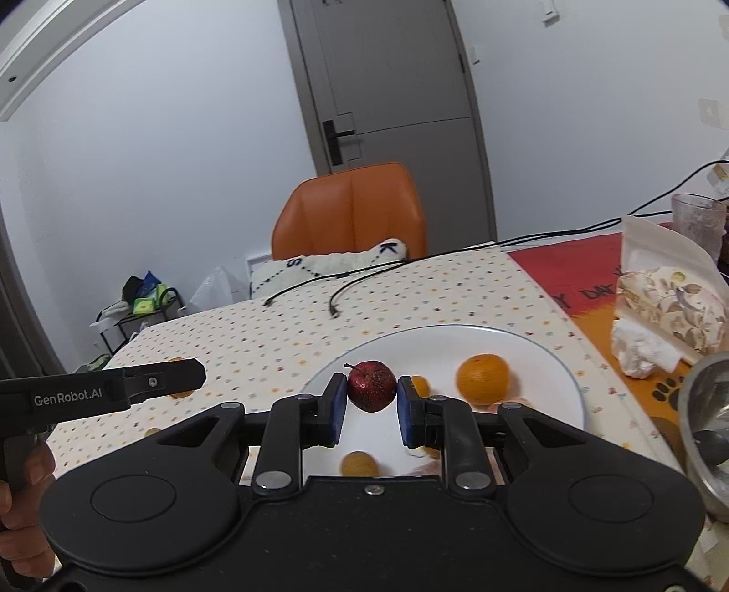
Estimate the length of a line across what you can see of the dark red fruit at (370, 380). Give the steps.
Actual size ≈ 2.1 cm
Edge pixels: (369, 360), (374, 412)
Apparent size = √((374 - 369)² + (412 - 360)²) = 52 px
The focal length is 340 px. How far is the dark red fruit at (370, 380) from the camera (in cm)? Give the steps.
Distance from the camera = focal length × actual size / apparent size = 340 × 2.1 / 52 = 13.7 cm
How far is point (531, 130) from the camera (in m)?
1.09
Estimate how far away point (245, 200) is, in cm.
165.6
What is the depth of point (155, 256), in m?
1.72
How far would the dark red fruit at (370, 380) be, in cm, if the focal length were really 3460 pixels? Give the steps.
Distance from the camera = focal length × actual size / apparent size = 3460 × 2.1 / 52 = 139.7 cm
